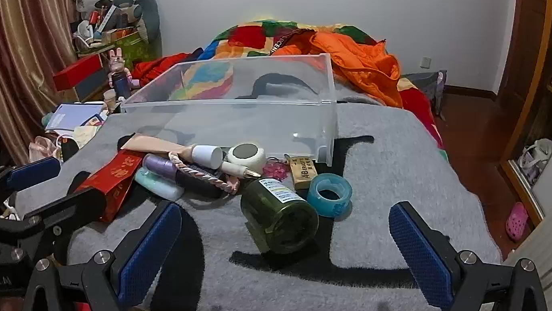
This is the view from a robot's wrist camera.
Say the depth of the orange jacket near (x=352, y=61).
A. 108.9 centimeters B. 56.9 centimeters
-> B
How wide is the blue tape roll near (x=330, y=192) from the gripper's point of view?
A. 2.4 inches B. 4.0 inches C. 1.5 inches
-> C
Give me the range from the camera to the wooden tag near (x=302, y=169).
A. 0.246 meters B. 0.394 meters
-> A
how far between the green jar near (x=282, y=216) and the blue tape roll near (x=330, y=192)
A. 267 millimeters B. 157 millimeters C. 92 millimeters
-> C
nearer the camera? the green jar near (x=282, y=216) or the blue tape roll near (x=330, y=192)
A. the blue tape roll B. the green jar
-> B
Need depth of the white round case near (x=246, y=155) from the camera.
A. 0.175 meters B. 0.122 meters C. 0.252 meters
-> C
